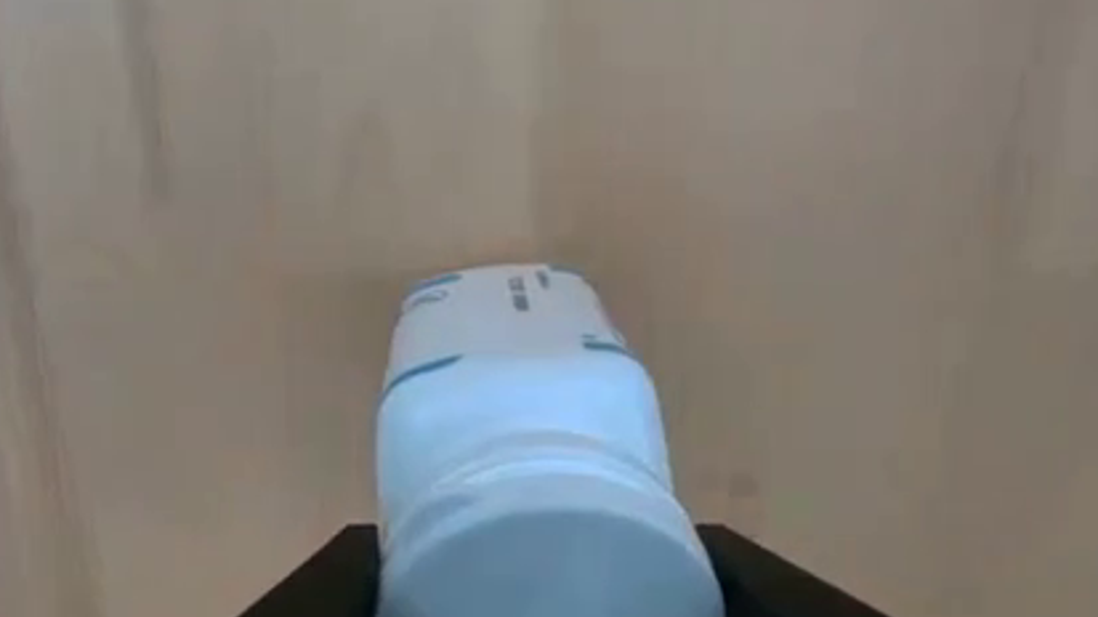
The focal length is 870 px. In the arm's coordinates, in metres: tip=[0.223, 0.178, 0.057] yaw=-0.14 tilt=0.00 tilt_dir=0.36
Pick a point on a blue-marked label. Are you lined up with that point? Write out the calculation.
Blue-marked label: pixel (514, 323)
Where the gripper would land: (553, 570)
Error right in the image ≈ -0.004 m
Error up in the image ≈ 0.026 m
Image right, in the arm's axes = (cos(yaw), sin(yaw)) = (cos(-0.14), sin(-0.14)) = (0.990, -0.140)
Image up, in the arm's axes = (-sin(yaw), cos(yaw)) = (0.140, 0.990)
Move = error right × image right + error up × image up = -0.004 × (0.990, -0.140) + 0.026 × (0.140, 0.990) = (0.000, 0.026) m
Goal = tip + move = (0.223, 0.178) + (0.000, 0.026) = (0.223, 0.204) m
Length of the move = √(0.000² + 0.026²) = 0.026 m
Lined up (within 0.02 m)? 0.026 ≥ 0.02, so no
